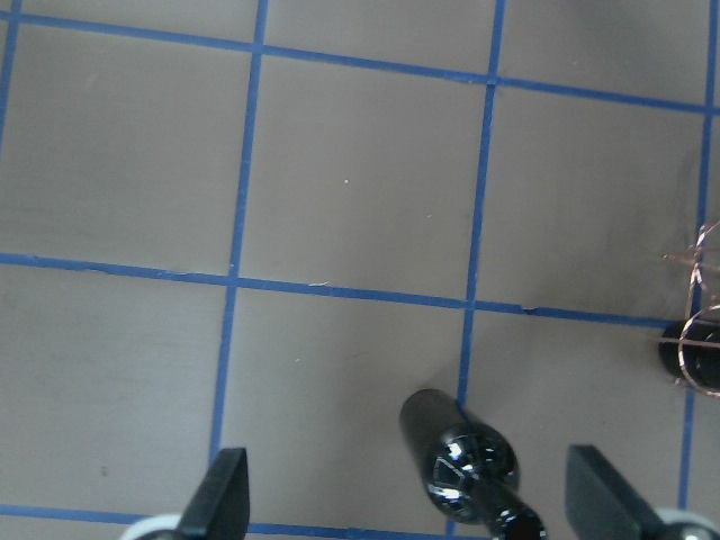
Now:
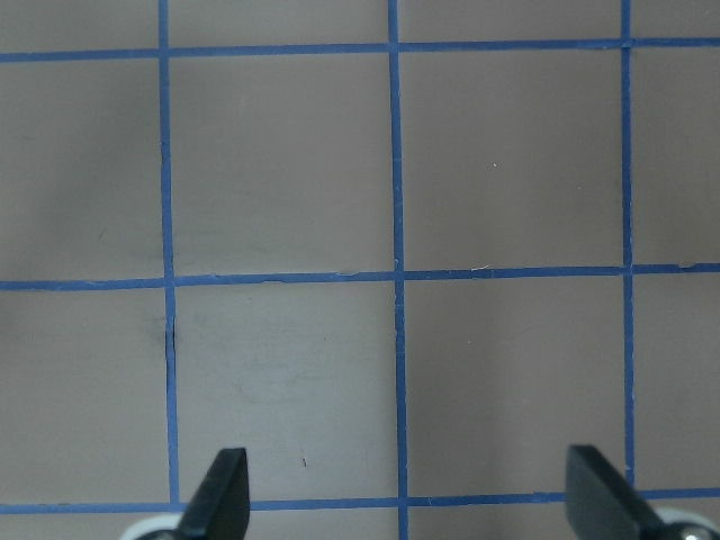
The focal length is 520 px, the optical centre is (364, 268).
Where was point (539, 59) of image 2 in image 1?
[404, 81]
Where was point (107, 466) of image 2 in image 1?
out of view
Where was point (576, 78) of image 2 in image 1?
[439, 105]
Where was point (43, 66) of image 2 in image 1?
out of view
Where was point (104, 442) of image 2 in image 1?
out of view
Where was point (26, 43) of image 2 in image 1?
out of view
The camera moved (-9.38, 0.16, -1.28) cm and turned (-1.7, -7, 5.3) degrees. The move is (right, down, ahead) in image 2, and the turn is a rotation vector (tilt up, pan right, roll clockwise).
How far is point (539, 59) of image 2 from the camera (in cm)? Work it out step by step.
Match in image 1: (404, 81)
Lens distortion: small
With the camera's turn undone = (404, 81) rotated by (1.7, 7, -5.3) degrees = (451, 54)
Shift in x = 451 − 539 = -88 px
Pixels from centre = 451 − 364 = 87 px
Depth = (focal length × move right − pixels from centre × move ahead) / shift = (520 × (-9.38) − 87 × (-1.28)) / (-88) = (-4877.6 − (-111.36)) / (-88) = -4766.24 / (-88) = 54.2 cm
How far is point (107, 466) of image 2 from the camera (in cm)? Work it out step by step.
Match in image 1: out of view, so can't triangulate
Depth ≈ 54.4 cm
